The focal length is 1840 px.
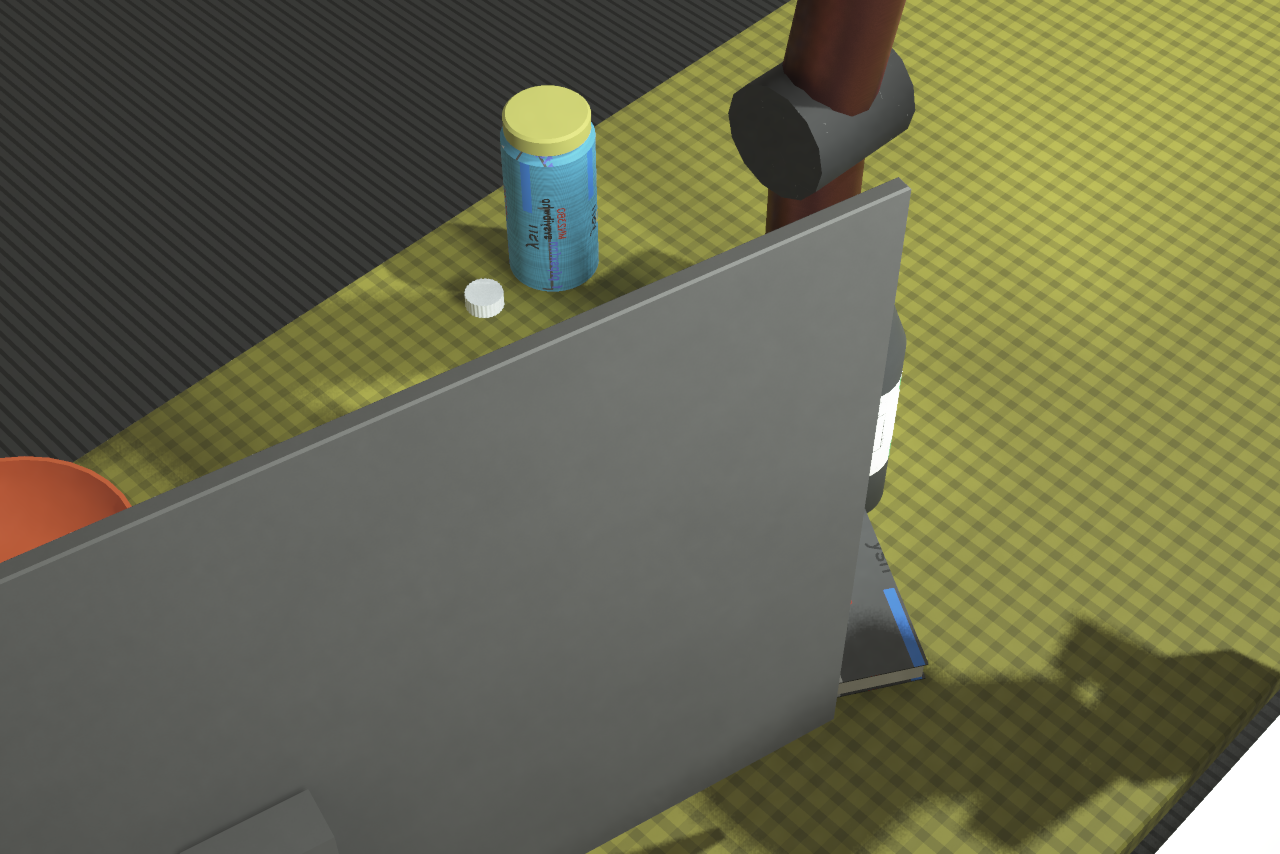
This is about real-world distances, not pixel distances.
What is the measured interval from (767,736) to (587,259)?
0.464 m

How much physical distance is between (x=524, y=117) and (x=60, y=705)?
2.222 feet

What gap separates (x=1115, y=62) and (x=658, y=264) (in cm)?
43.6

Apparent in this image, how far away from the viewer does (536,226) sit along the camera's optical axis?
49.55 inches

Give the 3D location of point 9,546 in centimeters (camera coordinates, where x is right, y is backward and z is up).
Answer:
(-39.9, -116.2, -7.6)

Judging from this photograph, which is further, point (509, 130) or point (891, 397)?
point (509, 130)

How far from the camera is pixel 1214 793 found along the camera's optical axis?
29.80 inches

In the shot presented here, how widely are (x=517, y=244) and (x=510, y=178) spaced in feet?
0.196

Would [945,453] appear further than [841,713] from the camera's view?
Yes

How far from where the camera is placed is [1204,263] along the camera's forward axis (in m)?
1.330

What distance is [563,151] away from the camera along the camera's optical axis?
1.212 m

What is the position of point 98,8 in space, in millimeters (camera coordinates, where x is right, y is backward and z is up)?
(-901, -3054, 696)

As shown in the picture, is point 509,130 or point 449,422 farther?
point 509,130

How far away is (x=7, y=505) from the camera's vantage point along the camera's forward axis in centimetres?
116.9

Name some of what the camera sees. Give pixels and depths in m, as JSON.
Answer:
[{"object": "cap", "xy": [484, 298], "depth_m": 1.292}]

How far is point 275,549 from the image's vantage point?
62.8 cm

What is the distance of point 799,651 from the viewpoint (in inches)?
35.18

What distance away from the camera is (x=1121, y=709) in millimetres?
1086
